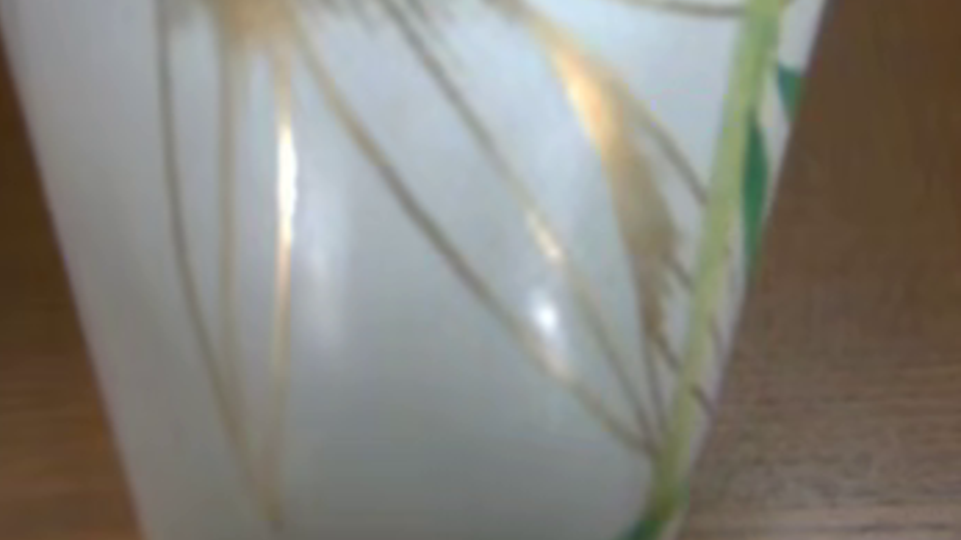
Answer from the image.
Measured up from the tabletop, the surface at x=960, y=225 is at 0 centimeters.
